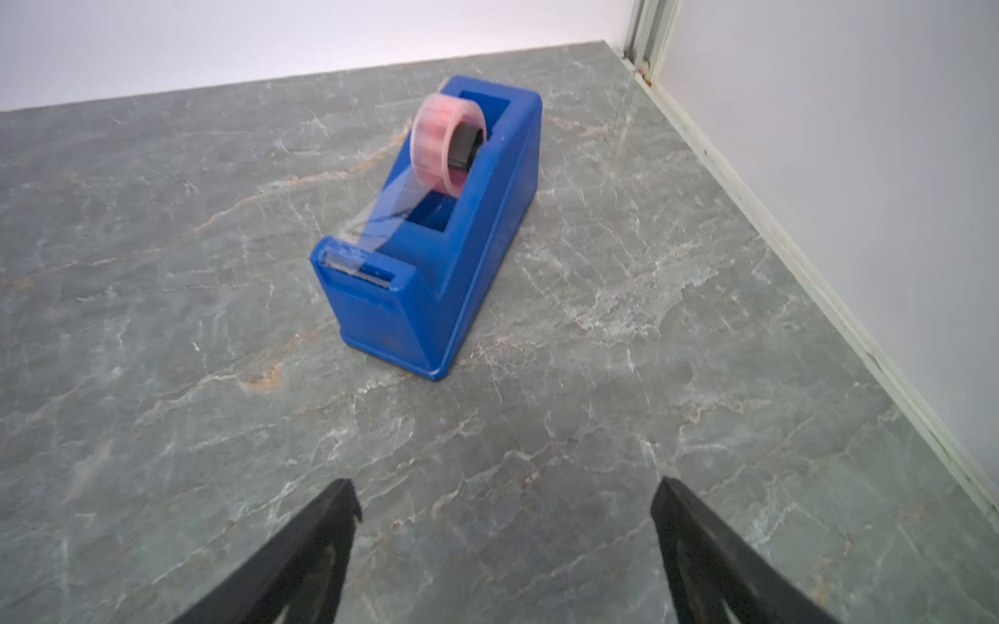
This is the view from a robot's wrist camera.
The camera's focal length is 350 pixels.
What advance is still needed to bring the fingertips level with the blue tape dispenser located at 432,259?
8.8 cm
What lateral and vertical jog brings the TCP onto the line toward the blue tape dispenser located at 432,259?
3.3 cm to the left; 3.4 cm up
